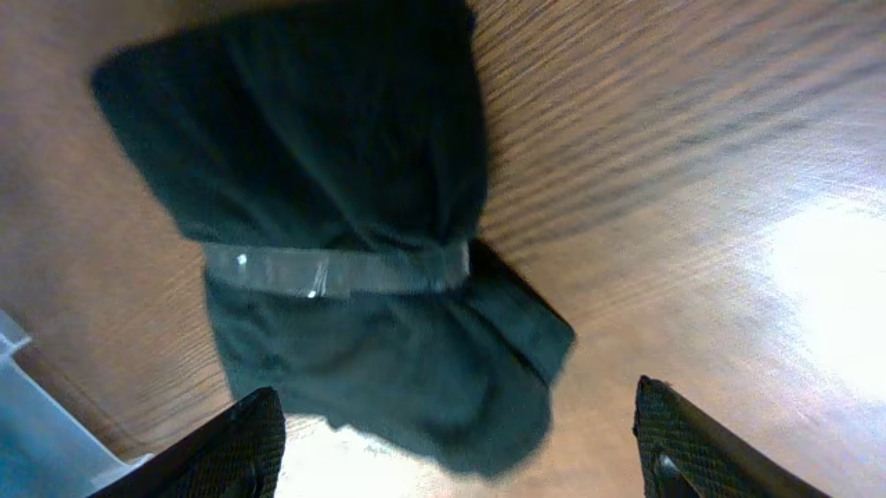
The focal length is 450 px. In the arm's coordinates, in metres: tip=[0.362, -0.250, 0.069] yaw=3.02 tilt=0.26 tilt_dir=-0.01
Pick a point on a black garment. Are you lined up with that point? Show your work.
Black garment: pixel (294, 115)
Where the gripper would land: (479, 296)
Gap right in the image ≈ -0.052 m
Gap up in the image ≈ 0.051 m
Image right, in the arm's axes = (cos(yaw), sin(yaw)) = (cos(3.02), sin(3.02)) = (-0.993, 0.121)
Image up, in the arm's axes = (-sin(yaw), cos(yaw)) = (-0.121, -0.993)
Move = gap right × image right + gap up × image up = -0.052 × (-0.993, 0.121) + 0.051 × (-0.121, -0.993) = (0.045, -0.057) m
Target = tip + move = (0.362, -0.250) + (0.045, -0.057) = (0.407, -0.307) m
Length of the move = √(0.045² + (-0.057)²) = 0.073 m
Lined up (within 0.02 m)? 0.073 ≥ 0.02, so no
